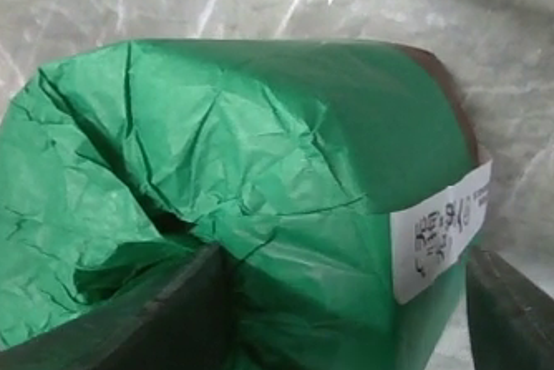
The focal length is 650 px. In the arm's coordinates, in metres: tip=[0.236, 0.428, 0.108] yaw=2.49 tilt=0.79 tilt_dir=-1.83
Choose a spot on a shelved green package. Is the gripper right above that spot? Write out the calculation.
Shelved green package: pixel (143, 151)
Where the gripper would land: (344, 263)
Gap right in the image: about -0.034 m
Gap up in the image: about 0.027 m
Image right, in the arm's axes = (cos(yaw), sin(yaw)) = (cos(2.49), sin(2.49)) = (-0.795, 0.606)
Image up, in the arm's axes = (-sin(yaw), cos(yaw)) = (-0.606, -0.795)
Move = gap right * image right + gap up * image up = -0.034 * (-0.795, 0.606) + 0.027 * (-0.606, -0.795) = (0.011, -0.042) m
New position = tip + move = (0.236, 0.428) + (0.011, -0.042) = (0.247, 0.386) m
Length of the move = sqrt(0.011^2 + (-0.042)^2) = 0.043 m
Lined up (within 0.02 m)? 0.043 >= 0.02, so no
